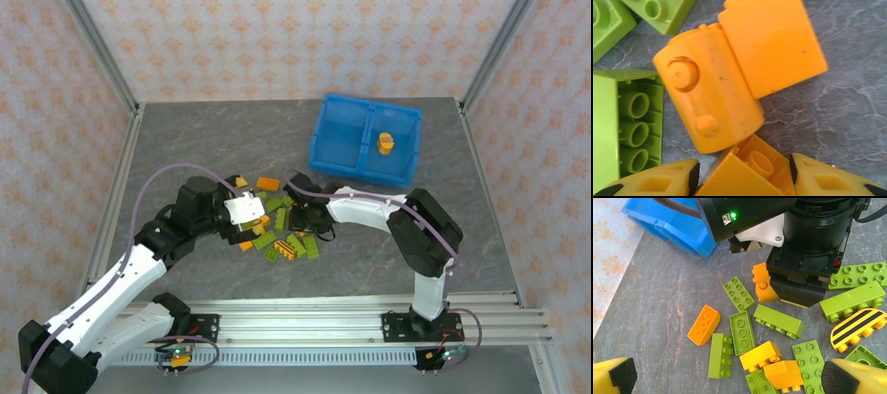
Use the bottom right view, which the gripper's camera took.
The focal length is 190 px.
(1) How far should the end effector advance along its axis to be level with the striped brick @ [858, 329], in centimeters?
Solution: 10.4cm
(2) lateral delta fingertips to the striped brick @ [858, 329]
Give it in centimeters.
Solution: Right: 14.0cm
